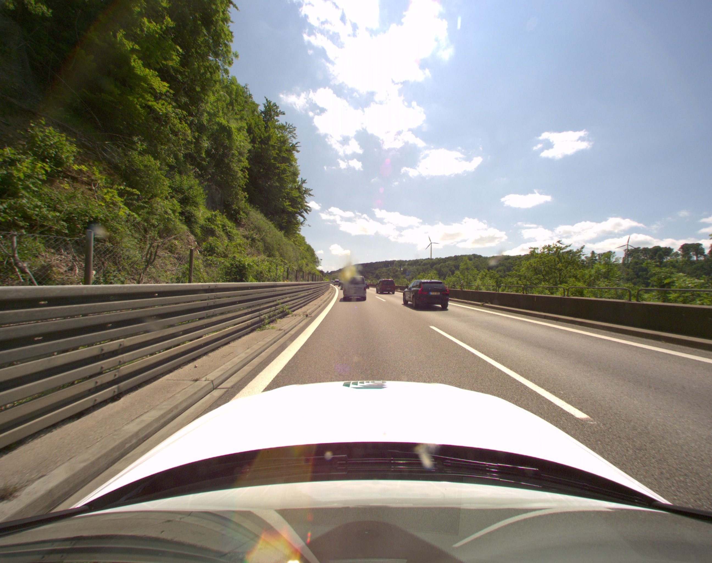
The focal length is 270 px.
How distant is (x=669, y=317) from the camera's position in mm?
6904

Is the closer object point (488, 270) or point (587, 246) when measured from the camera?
point (587, 246)

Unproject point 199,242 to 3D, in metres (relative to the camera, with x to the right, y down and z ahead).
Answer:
(-8.50, -1.95, 13.99)

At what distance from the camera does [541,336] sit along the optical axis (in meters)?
7.26

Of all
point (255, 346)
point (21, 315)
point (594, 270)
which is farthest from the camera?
point (594, 270)

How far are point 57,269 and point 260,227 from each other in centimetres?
1733

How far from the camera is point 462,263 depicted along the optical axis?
101 feet

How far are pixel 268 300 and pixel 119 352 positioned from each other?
5.32 m

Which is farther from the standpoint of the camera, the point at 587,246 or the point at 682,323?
the point at 587,246

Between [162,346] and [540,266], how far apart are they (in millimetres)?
26332

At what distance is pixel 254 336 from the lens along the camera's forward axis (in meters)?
6.86

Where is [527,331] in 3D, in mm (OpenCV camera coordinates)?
(4964, 1509, 7941)

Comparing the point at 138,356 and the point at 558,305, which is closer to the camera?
the point at 138,356

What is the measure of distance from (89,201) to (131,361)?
6638mm

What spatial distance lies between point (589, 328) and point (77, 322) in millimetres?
11516

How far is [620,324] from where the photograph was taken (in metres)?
8.12

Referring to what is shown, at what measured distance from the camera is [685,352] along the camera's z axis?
18.2ft

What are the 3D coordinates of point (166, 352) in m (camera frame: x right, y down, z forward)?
(-2.87, 1.06, 3.93)

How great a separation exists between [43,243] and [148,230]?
164 inches

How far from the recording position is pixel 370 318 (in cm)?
1095

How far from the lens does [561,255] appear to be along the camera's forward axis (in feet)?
77.7

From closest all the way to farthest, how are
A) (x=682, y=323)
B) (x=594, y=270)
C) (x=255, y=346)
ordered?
(x=255, y=346), (x=682, y=323), (x=594, y=270)

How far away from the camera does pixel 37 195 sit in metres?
7.31
